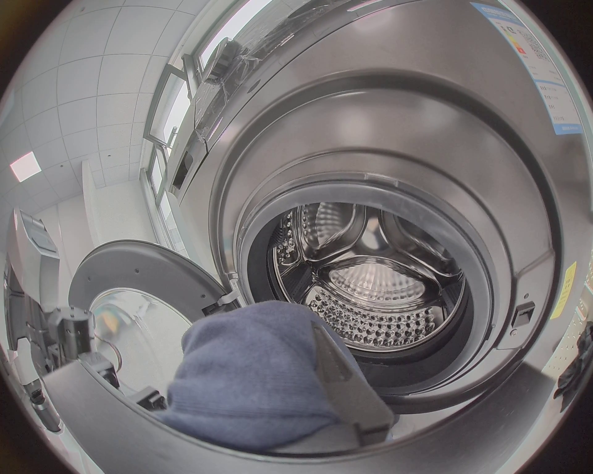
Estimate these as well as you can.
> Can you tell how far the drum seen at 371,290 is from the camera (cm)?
Approx. 44 centimeters.
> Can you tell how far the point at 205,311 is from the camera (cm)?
Approx. 24 centimeters.
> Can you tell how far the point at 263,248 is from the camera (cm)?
Approx. 24 centimeters.
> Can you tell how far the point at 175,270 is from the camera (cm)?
Approx. 22 centimeters.
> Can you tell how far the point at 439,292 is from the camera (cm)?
Approx. 32 centimeters.
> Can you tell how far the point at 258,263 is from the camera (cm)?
Approx. 25 centimeters.
